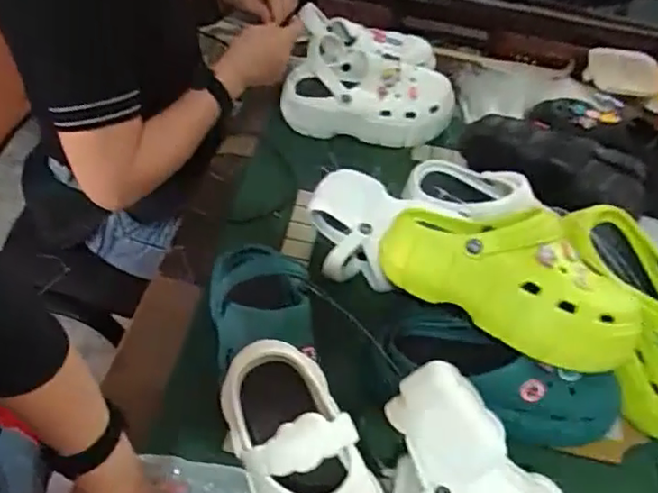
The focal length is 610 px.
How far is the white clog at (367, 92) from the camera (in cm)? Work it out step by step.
Endpoints: (287, 76), (447, 127)
Physical span ≈ 25.7 cm
Span in the image = √((447 - 287)² + (127 - 76)²) = 168 px
Depth = focal length × physical span / span in the image = 610 × 25.7 / 168 = 93.3 cm
